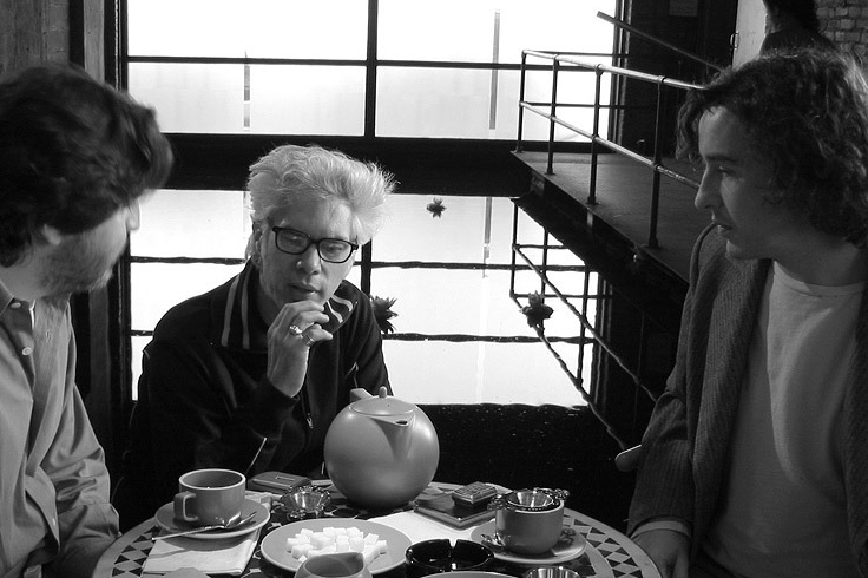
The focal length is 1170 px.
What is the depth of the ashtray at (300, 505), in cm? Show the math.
Endpoints: (278, 502), (329, 496)
True size ≈ 7.5 cm
Size in the image = √((329 − 278)² + (502 − 496)²) = 51 px
Depth = focal length × true size / size in the image = 1170 × 7.5 / 51 = 172.1 cm
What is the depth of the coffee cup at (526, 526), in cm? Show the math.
Endpoints: (495, 522), (563, 522)
True size ≈ 9.0 cm
Size in the image = 563 − 495 = 68 px
Depth = focal length × true size / size in the image = 1170 × 9.0 / 68 = 154.9 cm
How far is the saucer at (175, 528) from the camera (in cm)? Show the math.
Endpoints: (155, 523), (270, 515)
True size ≈ 16.0 cm
Size in the image = √((270 − 155)² + (523 − 515)²) = 115 px
Depth = focal length × true size / size in the image = 1170 × 16.0 / 115 = 162.8 cm
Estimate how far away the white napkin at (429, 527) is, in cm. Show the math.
Endpoints: (373, 517), (469, 539)
True size ≈ 14.0 cm
Size in the image = √((469 − 373)² + (539 − 517)²) = 98 px
Depth = focal length × true size / size in the image = 1170 × 14.0 / 98 = 167.1 cm
